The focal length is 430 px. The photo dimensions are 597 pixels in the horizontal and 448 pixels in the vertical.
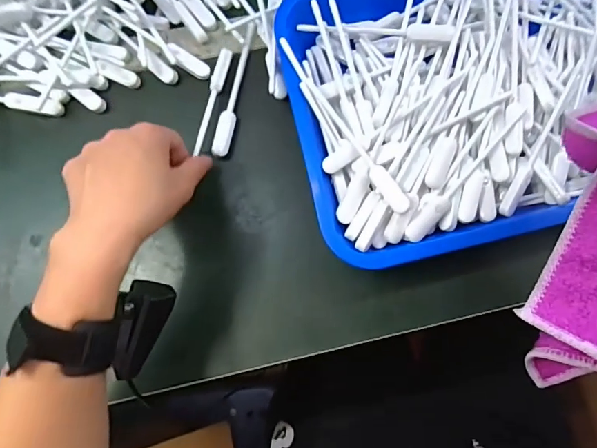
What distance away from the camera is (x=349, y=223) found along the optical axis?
1.177 feet

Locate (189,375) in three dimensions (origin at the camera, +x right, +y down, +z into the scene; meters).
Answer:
(-0.096, 0.138, 0.419)

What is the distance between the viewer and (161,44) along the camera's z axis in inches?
16.85

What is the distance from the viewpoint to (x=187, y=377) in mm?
419

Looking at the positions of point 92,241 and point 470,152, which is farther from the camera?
point 470,152

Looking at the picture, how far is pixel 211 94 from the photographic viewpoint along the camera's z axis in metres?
0.423

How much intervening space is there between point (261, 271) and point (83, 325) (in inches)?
5.89

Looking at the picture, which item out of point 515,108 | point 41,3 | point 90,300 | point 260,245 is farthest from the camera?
point 41,3

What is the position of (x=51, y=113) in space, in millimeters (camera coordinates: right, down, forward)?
(-221, -102, 437)

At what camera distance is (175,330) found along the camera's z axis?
1.384 feet

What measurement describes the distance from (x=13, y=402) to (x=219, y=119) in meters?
0.262

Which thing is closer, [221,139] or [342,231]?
[342,231]

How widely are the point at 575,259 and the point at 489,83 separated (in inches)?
7.18

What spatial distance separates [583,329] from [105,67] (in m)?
0.455

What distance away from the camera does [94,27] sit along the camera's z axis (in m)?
0.446

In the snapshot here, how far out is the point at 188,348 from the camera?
0.423 metres

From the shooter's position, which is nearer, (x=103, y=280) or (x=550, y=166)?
(x=103, y=280)

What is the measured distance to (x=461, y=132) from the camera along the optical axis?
1.158 feet

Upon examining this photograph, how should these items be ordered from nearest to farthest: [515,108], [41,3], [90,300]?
[90,300] < [515,108] < [41,3]

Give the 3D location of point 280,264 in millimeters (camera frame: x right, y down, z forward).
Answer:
(-13, 36, 401)

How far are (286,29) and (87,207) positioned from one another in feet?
0.740

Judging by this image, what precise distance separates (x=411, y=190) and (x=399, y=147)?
3.9cm

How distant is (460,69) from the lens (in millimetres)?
366
